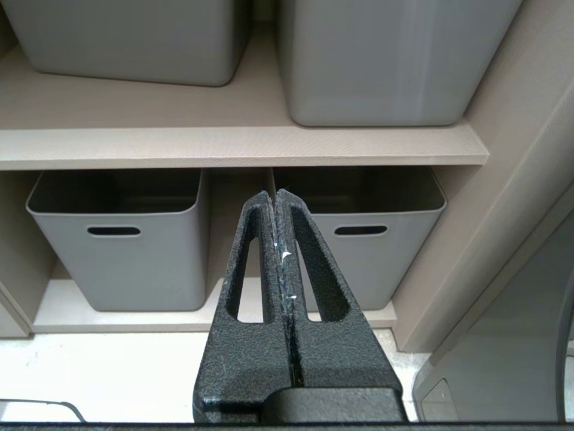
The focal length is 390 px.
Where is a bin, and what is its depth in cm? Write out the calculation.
Pixel: (121, 219)
Opposite edges: (49, 241), (207, 239)
Apparent size = sqrt((207 - 49)^2 + (241 - 239)^2) = 158 px
Physical size ≈ 24.6 cm
Depth = focal length * physical size / apparent size = 390 * 24.6 / 158 = 60.7 cm
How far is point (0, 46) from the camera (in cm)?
65.6
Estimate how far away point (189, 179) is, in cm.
86.0
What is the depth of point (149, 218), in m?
0.56
